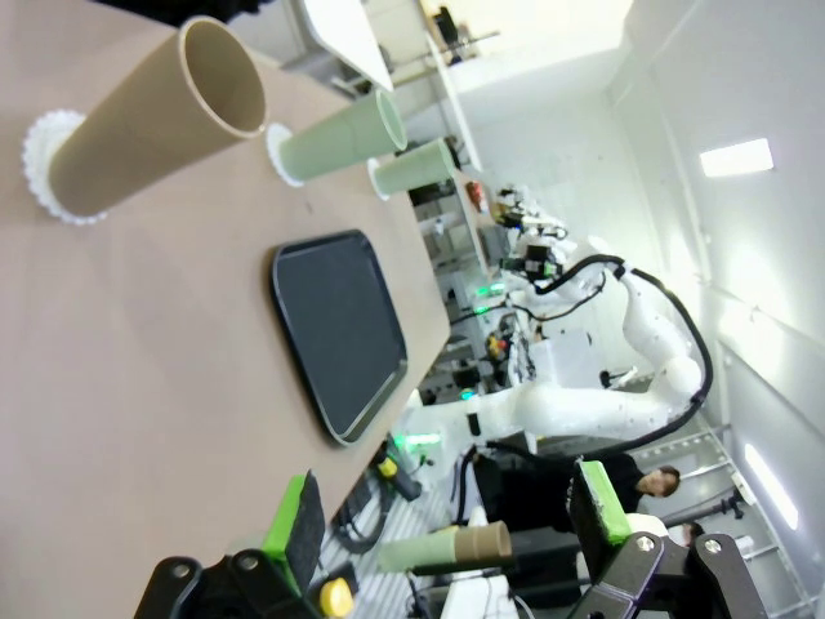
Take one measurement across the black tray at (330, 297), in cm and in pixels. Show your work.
True size ~ 26.1 cm
Edges: (311, 240), (373, 417)
Size in the image = sqrt((373 - 311)**2 + (417 - 240)**2) = 188 px
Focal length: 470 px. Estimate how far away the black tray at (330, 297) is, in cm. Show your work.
Distance = focal length * true size / size in the image = 470 * 26.1 / 188 = 65.2 cm
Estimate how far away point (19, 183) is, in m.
0.233
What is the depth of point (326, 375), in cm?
57.9
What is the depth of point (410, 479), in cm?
98.6
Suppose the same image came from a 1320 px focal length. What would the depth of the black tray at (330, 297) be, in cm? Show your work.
Distance = focal length * true size / size in the image = 1320 * 26.1 / 188 = 183.3 cm
